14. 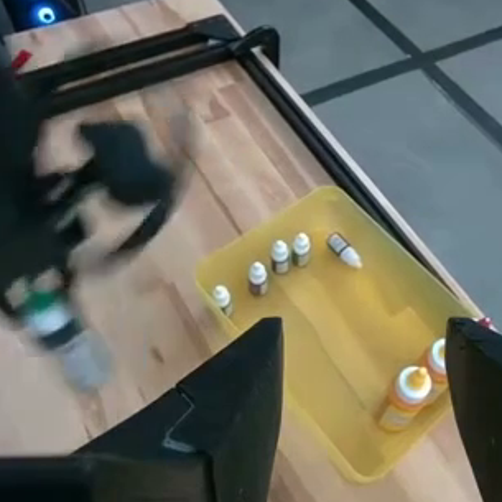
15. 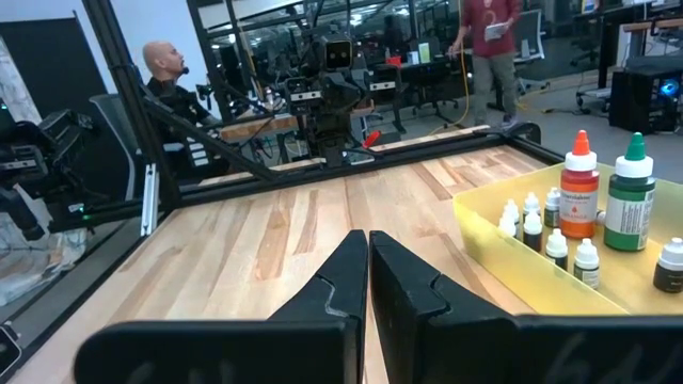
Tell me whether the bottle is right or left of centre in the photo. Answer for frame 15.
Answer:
right
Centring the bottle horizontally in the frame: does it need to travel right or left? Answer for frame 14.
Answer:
right
